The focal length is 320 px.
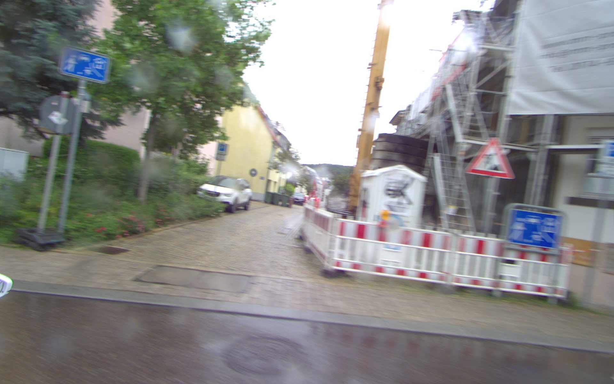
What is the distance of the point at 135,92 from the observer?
7.65m

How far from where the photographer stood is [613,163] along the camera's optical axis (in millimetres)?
5574

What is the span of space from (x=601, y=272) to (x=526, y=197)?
2148 millimetres

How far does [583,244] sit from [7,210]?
36.3 feet

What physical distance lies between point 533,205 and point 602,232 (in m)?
1.46

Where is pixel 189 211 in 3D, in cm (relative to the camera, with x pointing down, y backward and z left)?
(31, -986, 373)

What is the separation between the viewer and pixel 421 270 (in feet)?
25.0

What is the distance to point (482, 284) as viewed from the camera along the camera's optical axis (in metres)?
5.70

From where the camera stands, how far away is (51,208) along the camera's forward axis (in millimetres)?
5708

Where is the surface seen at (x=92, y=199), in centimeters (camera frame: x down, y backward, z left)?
(-2, -675, 461)

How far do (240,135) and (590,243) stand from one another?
27803 mm

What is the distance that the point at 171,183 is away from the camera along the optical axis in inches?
465

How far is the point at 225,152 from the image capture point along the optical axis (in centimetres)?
1219

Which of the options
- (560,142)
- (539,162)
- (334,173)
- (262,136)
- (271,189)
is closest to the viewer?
(560,142)

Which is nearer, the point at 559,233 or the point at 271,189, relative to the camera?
the point at 559,233

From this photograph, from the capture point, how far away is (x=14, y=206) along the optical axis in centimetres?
561

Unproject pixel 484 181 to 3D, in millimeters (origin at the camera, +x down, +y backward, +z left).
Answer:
(-575, -10170, -5671)

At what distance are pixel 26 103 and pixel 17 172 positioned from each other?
1733 mm

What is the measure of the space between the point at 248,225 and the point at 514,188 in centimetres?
834

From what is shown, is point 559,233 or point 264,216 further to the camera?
point 264,216

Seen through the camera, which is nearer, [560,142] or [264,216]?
[560,142]

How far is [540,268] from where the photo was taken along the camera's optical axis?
710 centimetres

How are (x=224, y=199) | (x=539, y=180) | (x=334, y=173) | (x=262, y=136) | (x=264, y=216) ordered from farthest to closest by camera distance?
(x=334, y=173) → (x=262, y=136) → (x=264, y=216) → (x=224, y=199) → (x=539, y=180)
